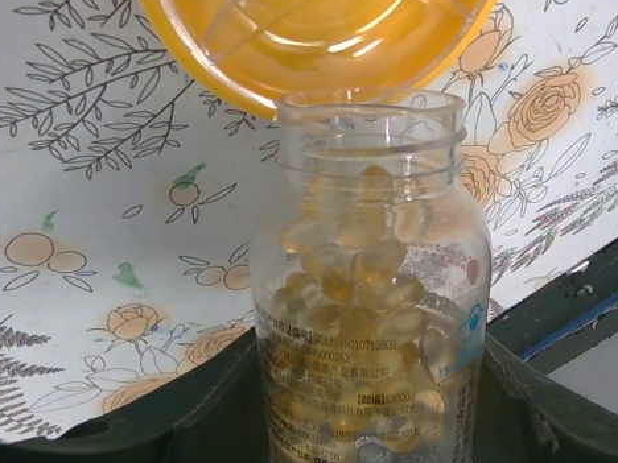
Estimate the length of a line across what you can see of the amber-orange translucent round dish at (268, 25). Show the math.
Real size ≈ 6.7 cm
Opposite edges: (157, 32), (476, 32)
Size in the image = 476 − 157 = 319 px
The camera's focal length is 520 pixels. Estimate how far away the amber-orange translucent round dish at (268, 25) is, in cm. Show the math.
Depth = focal length × real size ÷ size in the image = 520 × 6.7 ÷ 319 = 10.9 cm
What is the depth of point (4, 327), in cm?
15.4
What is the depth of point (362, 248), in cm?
9.4
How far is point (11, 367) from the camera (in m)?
0.17
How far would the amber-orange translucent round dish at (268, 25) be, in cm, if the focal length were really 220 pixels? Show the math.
Depth = focal length × real size ÷ size in the image = 220 × 6.7 ÷ 319 = 4.6 cm
